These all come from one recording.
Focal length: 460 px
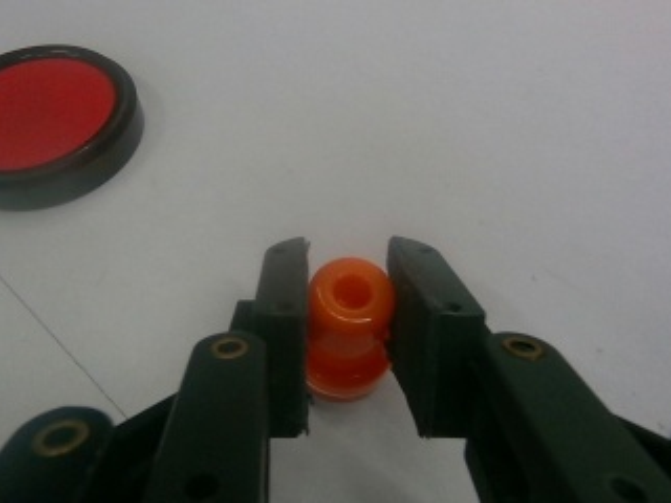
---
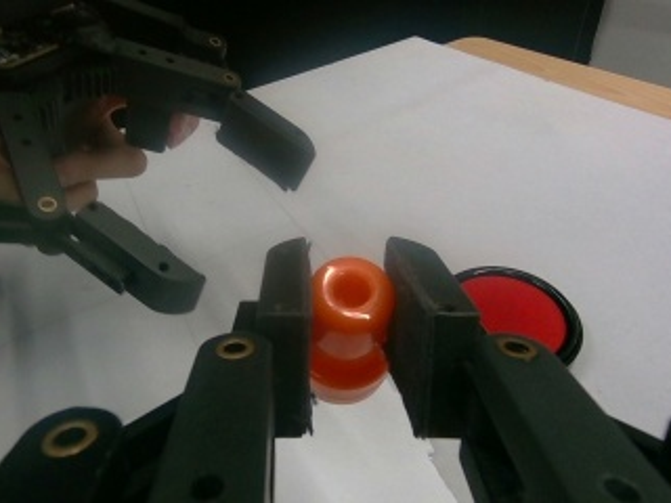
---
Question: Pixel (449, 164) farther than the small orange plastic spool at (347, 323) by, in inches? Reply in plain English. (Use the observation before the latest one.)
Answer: Just about 3.0in.

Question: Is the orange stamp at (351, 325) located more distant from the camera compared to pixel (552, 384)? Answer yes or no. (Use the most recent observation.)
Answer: Yes.

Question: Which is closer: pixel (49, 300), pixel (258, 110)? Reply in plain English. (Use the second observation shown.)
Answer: Pretty sure it's pixel (258, 110).

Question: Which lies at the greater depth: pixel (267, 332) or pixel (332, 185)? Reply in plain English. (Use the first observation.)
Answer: It would be pixel (332, 185).

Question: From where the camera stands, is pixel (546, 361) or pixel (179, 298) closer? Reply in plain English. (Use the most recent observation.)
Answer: Pixel (546, 361) is nearer.

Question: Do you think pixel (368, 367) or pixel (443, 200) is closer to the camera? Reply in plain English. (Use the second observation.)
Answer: The nearer one is pixel (368, 367).

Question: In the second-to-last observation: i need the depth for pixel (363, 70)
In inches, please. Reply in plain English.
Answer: It's roughly 7.3in from the lens.

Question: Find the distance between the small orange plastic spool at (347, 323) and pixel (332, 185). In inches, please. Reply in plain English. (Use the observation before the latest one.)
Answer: 3.1in or so.

